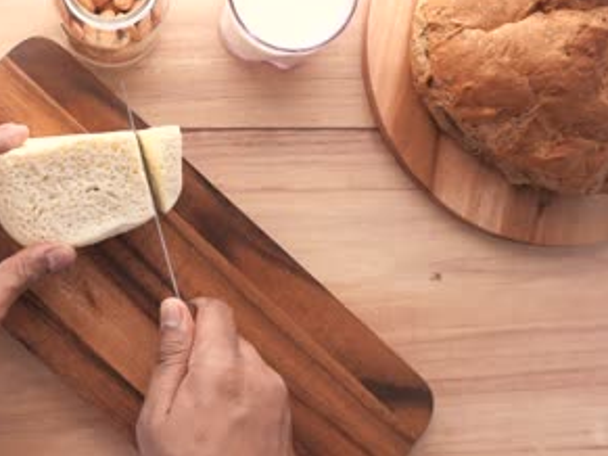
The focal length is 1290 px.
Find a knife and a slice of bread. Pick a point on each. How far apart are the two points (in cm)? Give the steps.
Knife: at (151, 197), depth ~ 71.5 cm
Slice of bread: at (80, 185), depth ~ 70.8 cm
Offset across the image ~ 3.9 cm
Depth offset = 71.5 - 70.8 = 0.7 cm
Distance = sqrt(offset across the image**2 + depth offset**2) = sqrt(3.9**2 + 0.7**2) = 4.0 cm
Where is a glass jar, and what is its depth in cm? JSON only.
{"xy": [115, 13], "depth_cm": 72.3}
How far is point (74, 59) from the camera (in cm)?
74.2
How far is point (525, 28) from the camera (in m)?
0.682
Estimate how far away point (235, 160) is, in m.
0.764
